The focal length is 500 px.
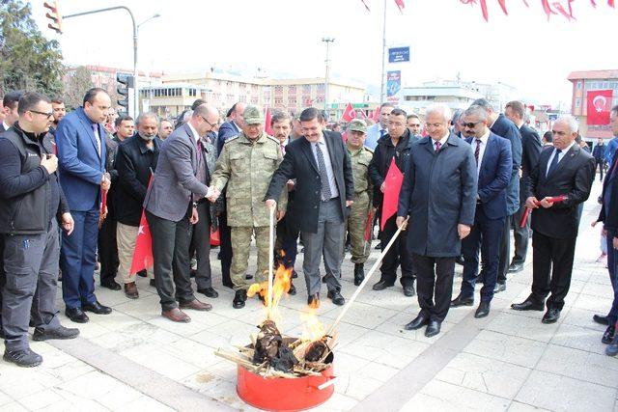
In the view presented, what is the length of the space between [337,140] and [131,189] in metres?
2.26

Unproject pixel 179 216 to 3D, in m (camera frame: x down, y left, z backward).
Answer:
(0.10, 1.25, -4.82)

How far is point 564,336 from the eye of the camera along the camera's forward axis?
15.1 ft

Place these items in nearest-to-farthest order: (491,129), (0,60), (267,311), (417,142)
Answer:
1. (267,311)
2. (417,142)
3. (491,129)
4. (0,60)

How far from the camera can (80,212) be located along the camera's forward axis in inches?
183

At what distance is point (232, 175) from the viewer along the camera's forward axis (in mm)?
5309

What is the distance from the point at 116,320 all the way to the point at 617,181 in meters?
4.73

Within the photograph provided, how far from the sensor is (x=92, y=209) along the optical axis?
4.75 metres

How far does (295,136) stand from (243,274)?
2.86 metres

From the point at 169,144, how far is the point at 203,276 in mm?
1668

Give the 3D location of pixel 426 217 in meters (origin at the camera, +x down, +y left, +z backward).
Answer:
(0.10, -1.05, -4.48)

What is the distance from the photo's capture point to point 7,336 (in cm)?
379

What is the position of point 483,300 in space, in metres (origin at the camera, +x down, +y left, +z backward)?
(0.97, -1.79, -5.13)

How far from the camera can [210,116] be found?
4.85m

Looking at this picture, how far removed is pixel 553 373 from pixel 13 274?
4162 millimetres

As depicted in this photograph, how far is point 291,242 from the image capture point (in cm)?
589

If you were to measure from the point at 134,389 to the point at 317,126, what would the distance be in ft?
9.45

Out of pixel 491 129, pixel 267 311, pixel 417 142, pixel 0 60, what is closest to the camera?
pixel 267 311

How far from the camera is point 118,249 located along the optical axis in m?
5.63

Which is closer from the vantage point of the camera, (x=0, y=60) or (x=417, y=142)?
(x=417, y=142)

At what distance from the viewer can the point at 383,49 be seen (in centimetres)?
2145

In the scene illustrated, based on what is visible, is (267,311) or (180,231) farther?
(180,231)
